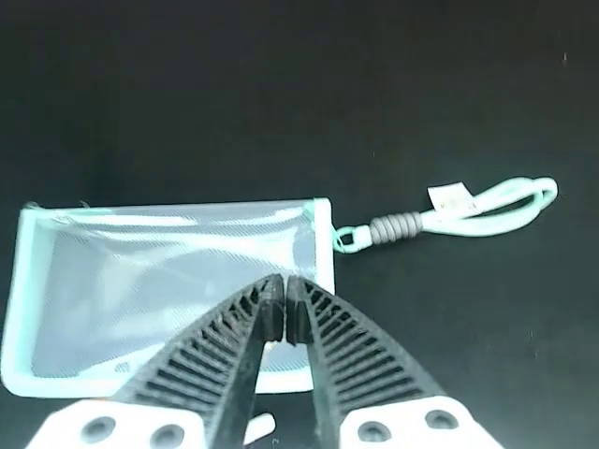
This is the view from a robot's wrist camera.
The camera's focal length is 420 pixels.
the spot at pixel <333, 321> depth (from camera): 4.3 in
real distance the spot at pixel <418, 43> to the spot at pixel <336, 158>: 5.0 in
viewer distance to the spot at pixel <331, 202>: 12.5 in
the spot at pixel <336, 158> z-depth: 12.9 in
the spot at pixel <255, 296> ↔ the spot at pixel <331, 112> distance: 9.5 in
the spot at pixel <333, 321> to the spot at pixel <137, 50> straight line: 13.3 in
the spot at pixel <418, 43> z-depth: 14.1 in
